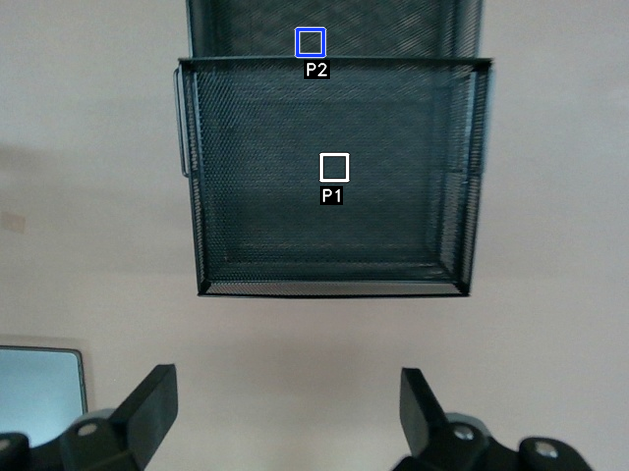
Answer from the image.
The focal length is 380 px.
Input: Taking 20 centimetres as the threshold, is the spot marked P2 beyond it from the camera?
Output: Yep.
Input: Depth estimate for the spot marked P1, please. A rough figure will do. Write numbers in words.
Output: Forty-six centimetres.
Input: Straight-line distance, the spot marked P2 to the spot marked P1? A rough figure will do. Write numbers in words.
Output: Fourteen centimetres.
